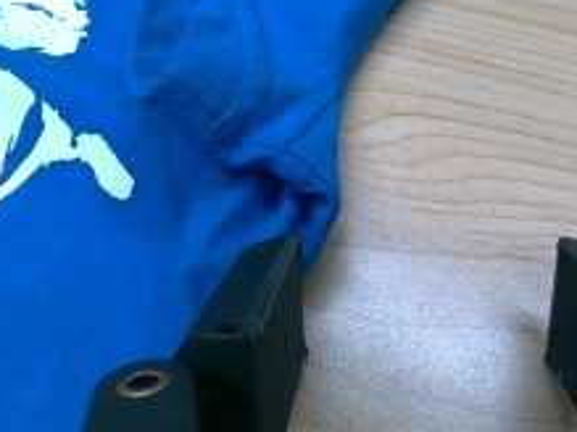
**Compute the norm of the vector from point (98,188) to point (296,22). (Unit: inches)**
2.3 in

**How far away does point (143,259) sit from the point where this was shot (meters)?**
0.122 m

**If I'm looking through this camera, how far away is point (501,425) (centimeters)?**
9.4 cm

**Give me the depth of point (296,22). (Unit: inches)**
5.3 in

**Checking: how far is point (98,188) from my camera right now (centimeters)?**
13.3 cm

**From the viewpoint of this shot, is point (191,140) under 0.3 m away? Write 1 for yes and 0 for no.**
1

